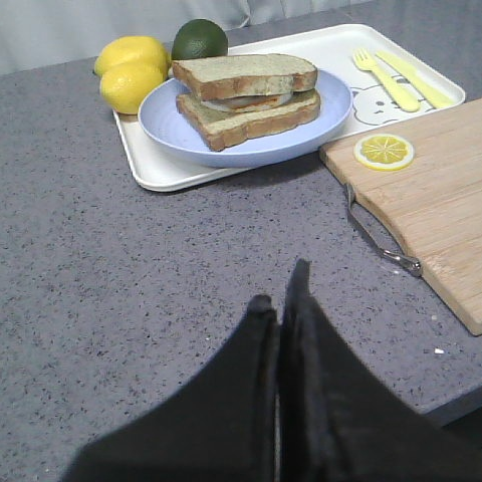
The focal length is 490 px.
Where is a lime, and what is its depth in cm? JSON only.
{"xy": [199, 37], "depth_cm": 59.6}
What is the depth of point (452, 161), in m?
0.463
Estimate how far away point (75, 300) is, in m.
0.378
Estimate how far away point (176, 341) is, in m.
0.346
